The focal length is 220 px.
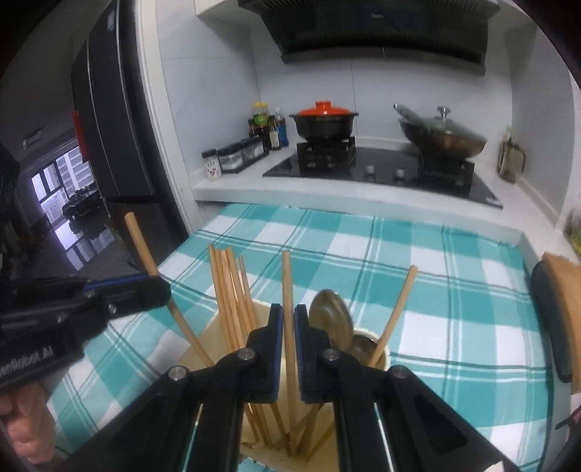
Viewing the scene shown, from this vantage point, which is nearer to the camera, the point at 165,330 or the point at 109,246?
the point at 165,330

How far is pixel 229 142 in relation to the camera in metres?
0.828

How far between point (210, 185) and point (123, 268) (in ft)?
5.768

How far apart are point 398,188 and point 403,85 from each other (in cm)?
58.4

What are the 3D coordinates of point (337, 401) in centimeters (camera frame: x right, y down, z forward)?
(1.6, 4.6, 5.6)

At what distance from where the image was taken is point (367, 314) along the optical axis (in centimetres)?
31.3

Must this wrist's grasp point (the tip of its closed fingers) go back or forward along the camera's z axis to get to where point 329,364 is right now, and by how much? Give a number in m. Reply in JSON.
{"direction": "back", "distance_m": 0.058}

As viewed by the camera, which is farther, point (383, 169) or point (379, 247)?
point (383, 169)

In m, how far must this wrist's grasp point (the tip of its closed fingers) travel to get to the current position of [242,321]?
0.092

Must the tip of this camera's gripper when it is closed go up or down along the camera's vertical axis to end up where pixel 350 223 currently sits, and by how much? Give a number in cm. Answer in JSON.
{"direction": "up", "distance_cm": 9.9}

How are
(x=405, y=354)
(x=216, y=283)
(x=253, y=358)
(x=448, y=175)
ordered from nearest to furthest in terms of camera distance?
(x=253, y=358)
(x=216, y=283)
(x=405, y=354)
(x=448, y=175)

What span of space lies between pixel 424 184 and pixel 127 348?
0.788 m

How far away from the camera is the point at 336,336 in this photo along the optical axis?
150 millimetres

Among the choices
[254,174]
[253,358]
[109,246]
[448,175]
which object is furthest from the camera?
[109,246]

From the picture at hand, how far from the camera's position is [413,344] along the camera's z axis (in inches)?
10.06

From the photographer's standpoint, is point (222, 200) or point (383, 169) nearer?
point (383, 169)

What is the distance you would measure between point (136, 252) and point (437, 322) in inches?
62.58

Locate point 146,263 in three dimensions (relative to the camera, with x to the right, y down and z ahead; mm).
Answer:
(-82, 7, 113)

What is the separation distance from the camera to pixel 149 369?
0.880 feet

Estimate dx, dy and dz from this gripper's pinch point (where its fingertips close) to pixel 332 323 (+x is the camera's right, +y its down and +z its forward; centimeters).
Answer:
(3.2, 1.4, 2.0)

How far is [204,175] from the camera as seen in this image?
753 millimetres

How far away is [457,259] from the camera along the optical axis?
357 millimetres

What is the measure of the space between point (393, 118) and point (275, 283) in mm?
882

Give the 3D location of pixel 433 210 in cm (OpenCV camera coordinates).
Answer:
(33.1, -9.2, 41.7)

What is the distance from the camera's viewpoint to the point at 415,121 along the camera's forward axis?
0.386m

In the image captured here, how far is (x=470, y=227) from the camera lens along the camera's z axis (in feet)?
1.269

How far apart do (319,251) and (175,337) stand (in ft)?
1.034
